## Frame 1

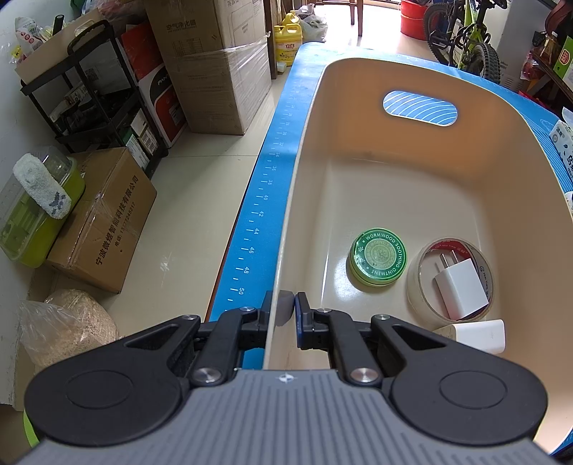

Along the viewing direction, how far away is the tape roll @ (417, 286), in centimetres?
19.7
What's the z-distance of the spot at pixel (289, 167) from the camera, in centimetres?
27.6
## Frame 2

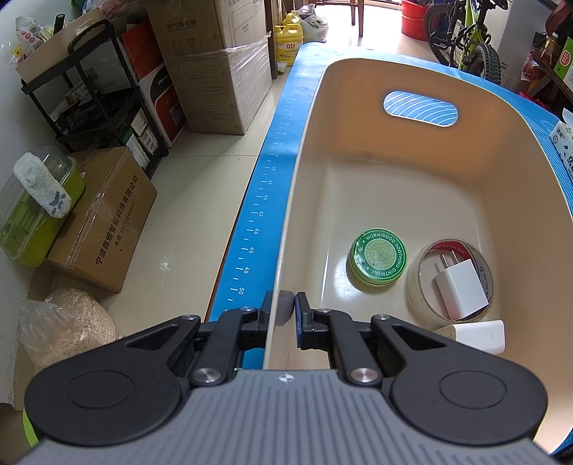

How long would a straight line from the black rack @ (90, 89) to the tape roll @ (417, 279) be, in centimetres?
81.1
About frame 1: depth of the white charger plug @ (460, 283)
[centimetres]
18.7
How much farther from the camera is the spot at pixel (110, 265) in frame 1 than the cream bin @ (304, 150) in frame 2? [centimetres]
50.2
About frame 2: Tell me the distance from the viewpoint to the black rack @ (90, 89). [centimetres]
48.6
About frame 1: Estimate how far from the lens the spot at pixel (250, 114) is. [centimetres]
96.9
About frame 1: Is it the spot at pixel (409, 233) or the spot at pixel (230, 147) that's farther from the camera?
spot at pixel (230, 147)
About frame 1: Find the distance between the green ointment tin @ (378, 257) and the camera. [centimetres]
20.9
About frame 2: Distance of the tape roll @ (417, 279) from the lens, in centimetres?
19.9
